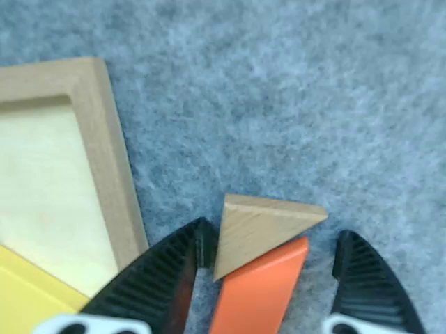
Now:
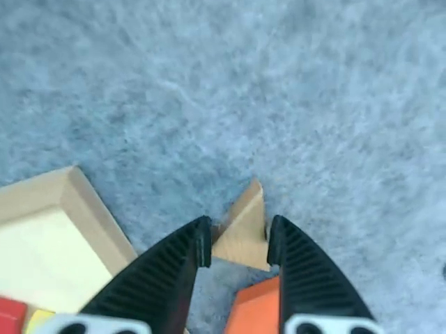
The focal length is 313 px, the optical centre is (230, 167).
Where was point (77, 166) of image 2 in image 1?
[104, 60]
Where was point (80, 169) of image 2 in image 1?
[106, 64]
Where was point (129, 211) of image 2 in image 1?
[145, 133]
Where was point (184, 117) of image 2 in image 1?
[241, 24]
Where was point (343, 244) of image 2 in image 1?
[380, 238]
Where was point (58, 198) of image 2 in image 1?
[72, 85]
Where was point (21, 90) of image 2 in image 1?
out of view
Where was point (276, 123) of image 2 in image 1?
[342, 55]
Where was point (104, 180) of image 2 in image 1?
[128, 86]
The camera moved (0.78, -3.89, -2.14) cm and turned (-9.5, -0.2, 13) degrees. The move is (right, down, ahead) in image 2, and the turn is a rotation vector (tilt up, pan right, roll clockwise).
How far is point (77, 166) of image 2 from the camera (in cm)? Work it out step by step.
In image 1: (104, 60)
Lens distortion: small
Corrected for the turn = (104, 60) rotated by (9.5, 0.2, -13) degrees = (69, 33)
Parallax in y = 33 - 166 = -133 px
Pixels from centre = 33 - 167 = -134 px
Depth = (focal length * move down - pixels from centre * move ahead) / parallax = (313 * (-3.89) - (-134) * (-2.14)) / (-133) = (-1217.57 - 286.76) / (-133) = -1504.33 / (-133) = 11.3 cm
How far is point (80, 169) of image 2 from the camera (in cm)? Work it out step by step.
In image 1: (106, 64)
Lens distortion: small
Corrected for the turn = (106, 64) rotated by (9.5, 0.2, -13) degrees = (72, 37)
Parallax in y = 37 - 169 = -132 px
Pixels from centre = 37 - 167 = -130 px
Depth = (focal length * move down - pixels from centre * move ahead) / parallax = (313 * (-3.89) - (-130) * (-2.14)) / (-132) = (-1217.57 - 278.2) / (-132) = -1495.77 / (-132) = 11.3 cm
